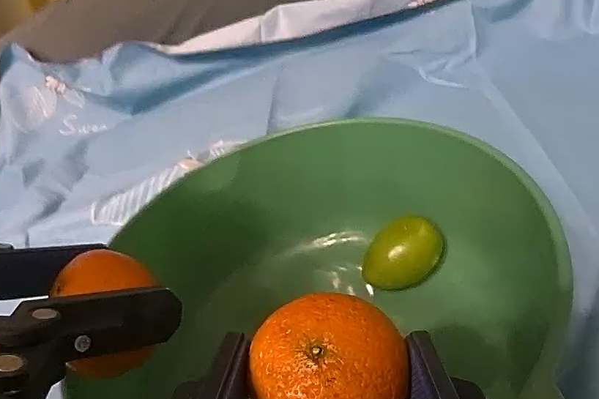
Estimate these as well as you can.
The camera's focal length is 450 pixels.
Is the green fruit @ (404, 251) narrower than a width of 0.68 in?
Answer: no
Left or right: which way does the green bowl @ (274, 222) travel to reach the green fruit @ (404, 251) in this shot?
Answer: right
Which is it for the green bowl @ (274, 222) to reach the smaller orange @ (327, 360): farther from the camera, or closer to it?
Answer: closer
To reach the green bowl @ (274, 222), which vertical direction in the picture must the smaller orange @ (327, 360) travel?
Answer: up
Compared to the smaller orange @ (327, 360), which way vertically is the green fruit @ (404, 251) in the image, down or up?
Answer: up
which direction in depth does the green fruit @ (404, 251) travel to get to the smaller orange @ (327, 360): farther from the camera or closer to it?
Answer: closer
